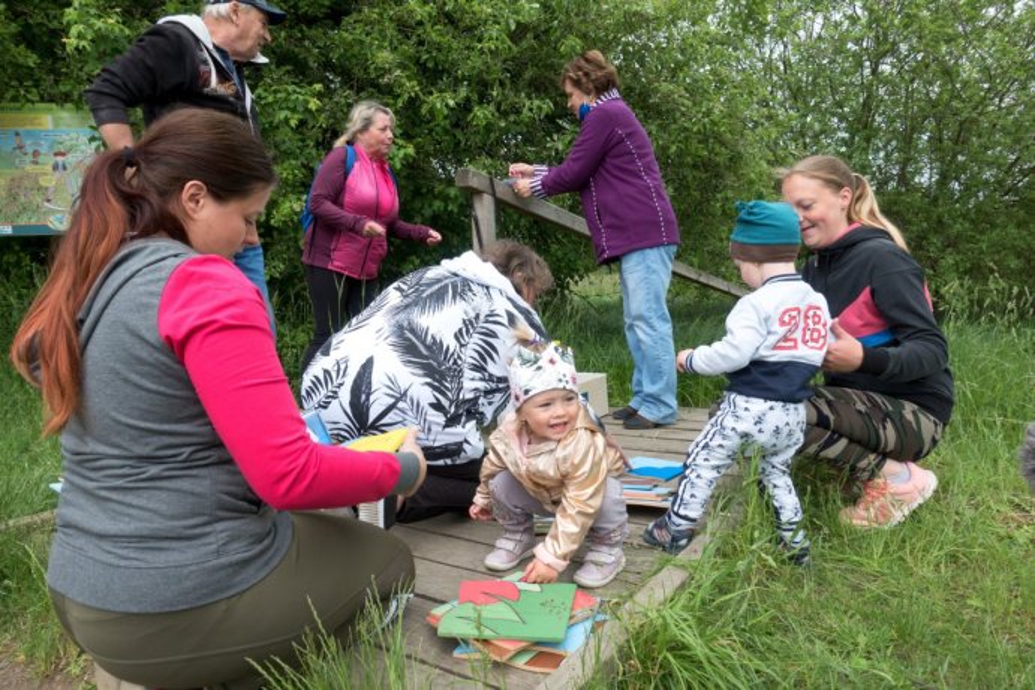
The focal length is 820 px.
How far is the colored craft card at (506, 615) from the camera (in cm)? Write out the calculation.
Opposite edges: (446, 609), (572, 614)
True span: about 32.4 cm
Apparent span = sqrt((572 - 446)^2 + (614 - 609)^2) = 126 px
Distance from the camera = focal length * true span / apparent span = 820 * 32.4 / 126 = 210.9 cm
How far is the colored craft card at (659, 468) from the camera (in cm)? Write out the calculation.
Opposite edges: (630, 465), (682, 473)
True span: about 22.3 cm
Apparent span = sqrt((682 - 630)^2 + (473 - 465)^2) = 53 px
Distance from the camera = focal length * true span / apparent span = 820 * 22.3 / 53 = 345.0 cm
